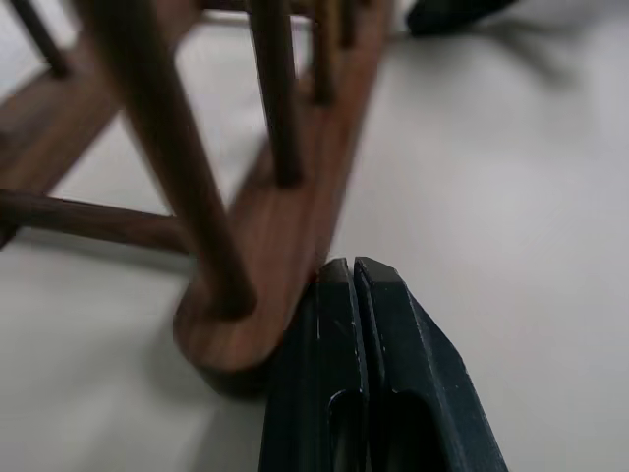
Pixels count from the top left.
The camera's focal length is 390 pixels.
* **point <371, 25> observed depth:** 17.2 cm
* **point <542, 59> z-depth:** 18.3 cm
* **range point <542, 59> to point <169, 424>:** 21.5 cm
